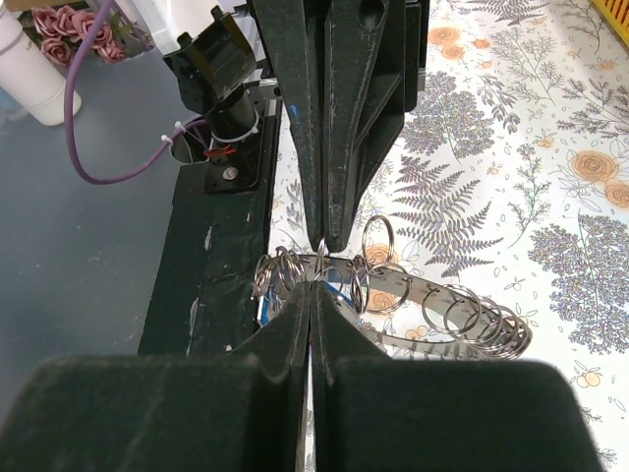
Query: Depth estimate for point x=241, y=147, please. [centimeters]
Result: 49.1 centimeters
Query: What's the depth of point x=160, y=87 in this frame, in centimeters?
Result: 62.0 centimeters
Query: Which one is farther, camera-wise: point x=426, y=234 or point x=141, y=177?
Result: point x=141, y=177
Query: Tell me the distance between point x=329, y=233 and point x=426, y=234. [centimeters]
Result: 26.5 centimeters
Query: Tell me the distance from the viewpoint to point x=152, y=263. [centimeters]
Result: 43.5 centimeters
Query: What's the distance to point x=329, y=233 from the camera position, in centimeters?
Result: 13.9 centimeters
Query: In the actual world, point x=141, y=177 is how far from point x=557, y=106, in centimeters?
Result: 51.8 centimeters
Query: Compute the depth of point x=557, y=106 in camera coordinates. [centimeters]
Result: 43.0 centimeters
